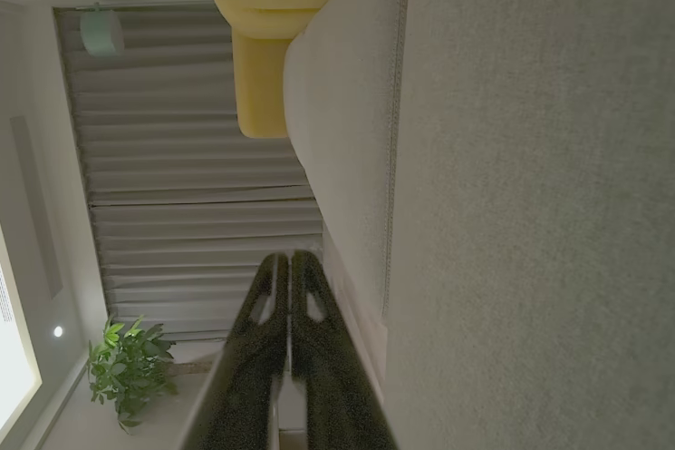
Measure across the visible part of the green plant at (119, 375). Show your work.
True size ~ 70.8 cm
Edges: (93, 398), (163, 338)
Apparent size = sqrt((163 - 93)**2 + (398 - 338)**2) = 92 px
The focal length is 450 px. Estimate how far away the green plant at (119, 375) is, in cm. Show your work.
Distance from the camera = focal length * true size / apparent size = 450 * 70.8 / 92 = 346.3 cm
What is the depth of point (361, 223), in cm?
68.9
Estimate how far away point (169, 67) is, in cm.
357.0
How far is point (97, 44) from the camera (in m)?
2.991
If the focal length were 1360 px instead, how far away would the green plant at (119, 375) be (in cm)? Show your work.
Distance from the camera = focal length * true size / apparent size = 1360 * 70.8 / 92 = 1046.6 cm
